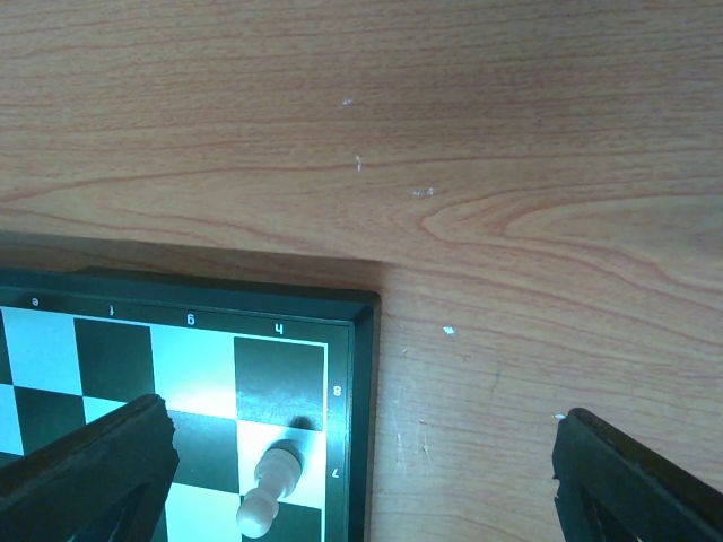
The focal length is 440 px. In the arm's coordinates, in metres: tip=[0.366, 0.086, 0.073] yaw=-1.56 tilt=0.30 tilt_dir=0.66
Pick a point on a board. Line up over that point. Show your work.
Board: pixel (257, 366)
Where the gripper would land: (400, 331)
Offset right in the picture: about -0.047 m
Offset up in the picture: about -0.010 m
Picture right, in the arm's axes = (cos(yaw), sin(yaw)) = (cos(-1.56), sin(-1.56)) = (0.011, -1.000)
Picture up, in the arm's axes = (-sin(yaw), cos(yaw)) = (1.000, 0.011)
Move = offset right * picture right + offset up * picture up = -0.047 * (0.011, -1.000) + (-0.010) * (1.000, 0.011) = (-0.011, 0.047) m
Target = tip + move = (0.366, 0.086) + (-0.011, 0.047) = (0.355, 0.133) m
Length of the move = sqrt((-0.011)^2 + 0.047^2) = 0.048 m
Already lined up (within 0.02 m)? 0.048 >= 0.02, so no
